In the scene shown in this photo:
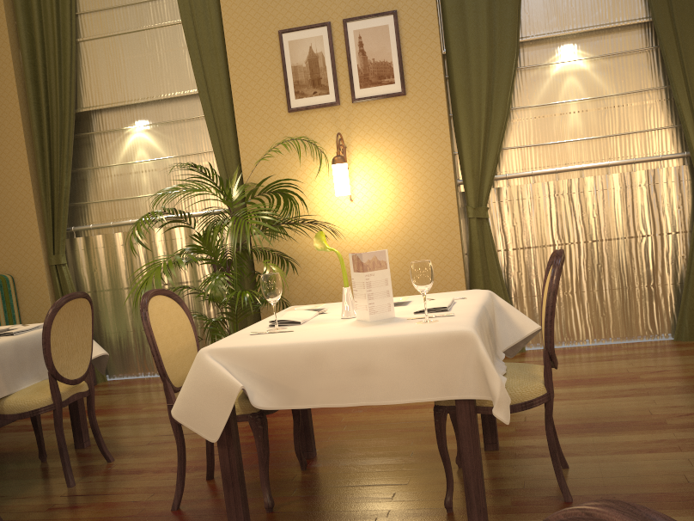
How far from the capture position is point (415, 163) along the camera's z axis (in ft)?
18.8

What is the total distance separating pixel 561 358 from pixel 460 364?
300 cm

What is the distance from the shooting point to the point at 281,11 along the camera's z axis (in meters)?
5.86

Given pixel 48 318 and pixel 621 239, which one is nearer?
pixel 48 318

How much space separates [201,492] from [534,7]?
4094 millimetres

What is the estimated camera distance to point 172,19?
245 inches

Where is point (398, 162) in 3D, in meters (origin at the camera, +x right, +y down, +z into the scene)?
(0.39, -0.74, 5.75)

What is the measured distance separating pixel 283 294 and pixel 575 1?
3.08 meters

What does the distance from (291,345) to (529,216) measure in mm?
3450

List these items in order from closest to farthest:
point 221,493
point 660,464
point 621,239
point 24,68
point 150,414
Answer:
point 660,464
point 221,493
point 150,414
point 621,239
point 24,68

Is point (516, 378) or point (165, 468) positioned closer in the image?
point (516, 378)

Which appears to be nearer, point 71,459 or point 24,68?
point 71,459

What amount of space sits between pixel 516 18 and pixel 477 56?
1.23 ft

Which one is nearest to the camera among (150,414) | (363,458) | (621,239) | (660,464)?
(660,464)

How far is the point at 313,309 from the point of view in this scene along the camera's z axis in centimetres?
347

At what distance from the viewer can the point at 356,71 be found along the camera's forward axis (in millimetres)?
5755

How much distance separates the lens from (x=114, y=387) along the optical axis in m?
6.28

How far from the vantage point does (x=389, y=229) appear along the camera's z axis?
19.0 ft

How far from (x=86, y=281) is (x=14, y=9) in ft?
7.69

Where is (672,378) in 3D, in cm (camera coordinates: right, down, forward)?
(193, 70, 444)

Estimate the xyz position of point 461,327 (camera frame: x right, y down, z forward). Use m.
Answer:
(0.39, 0.23, 2.60)

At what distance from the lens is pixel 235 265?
5.46 metres

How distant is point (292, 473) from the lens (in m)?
3.60
